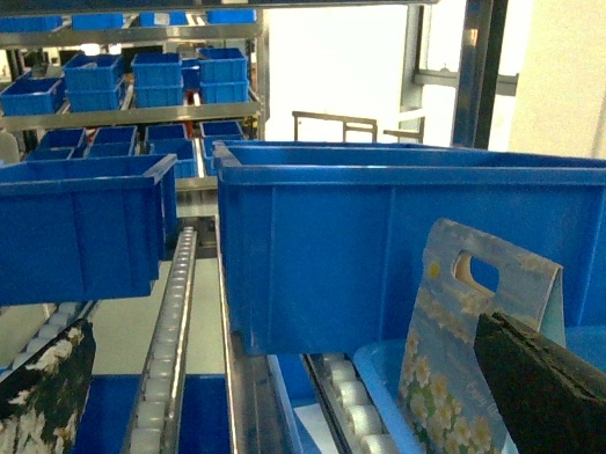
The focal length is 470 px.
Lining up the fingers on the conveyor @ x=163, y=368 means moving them 8.9 cm left and 28.9 cm down.
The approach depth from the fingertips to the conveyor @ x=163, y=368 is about 25.5 cm.
